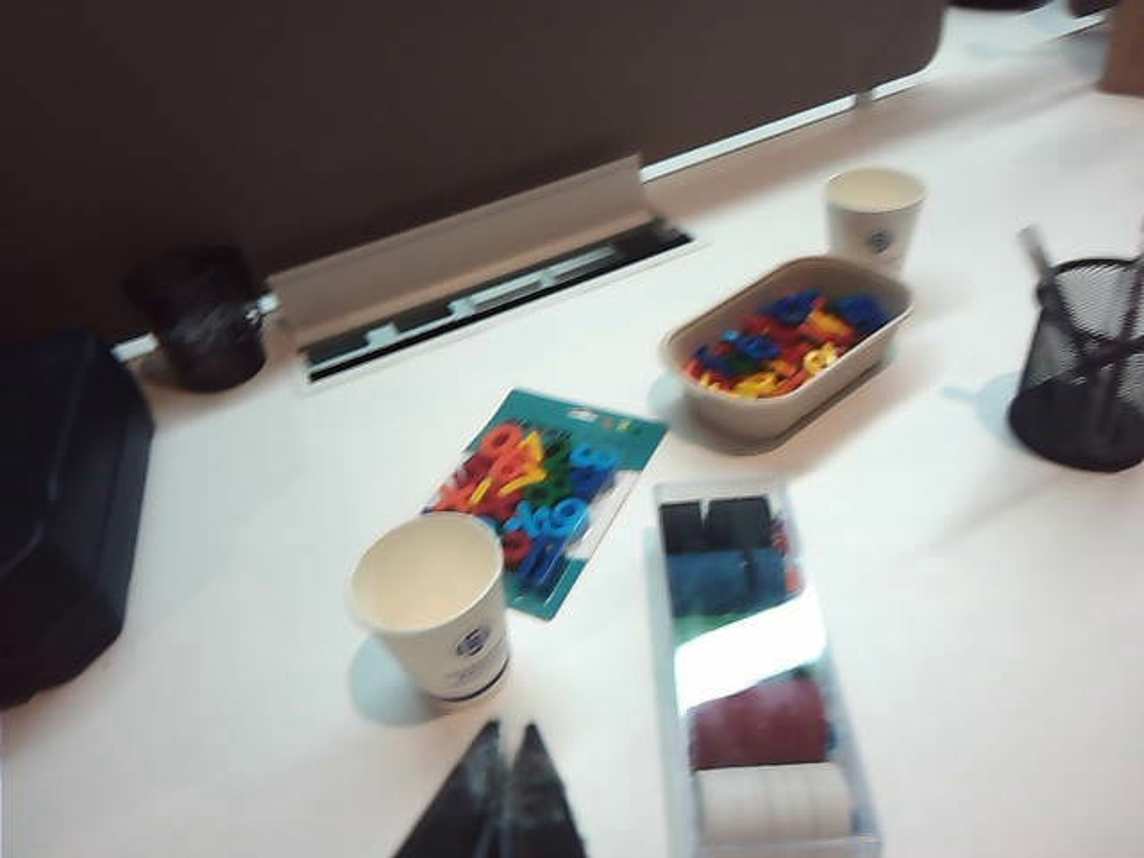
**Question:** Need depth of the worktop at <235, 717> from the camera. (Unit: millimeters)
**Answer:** Close to 441 mm.

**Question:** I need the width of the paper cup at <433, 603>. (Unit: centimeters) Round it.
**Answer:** 7 cm wide.

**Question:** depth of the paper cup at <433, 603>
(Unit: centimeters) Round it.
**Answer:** The depth is 45 cm.

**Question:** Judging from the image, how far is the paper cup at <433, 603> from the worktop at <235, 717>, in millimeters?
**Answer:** They're about 122 mm apart.

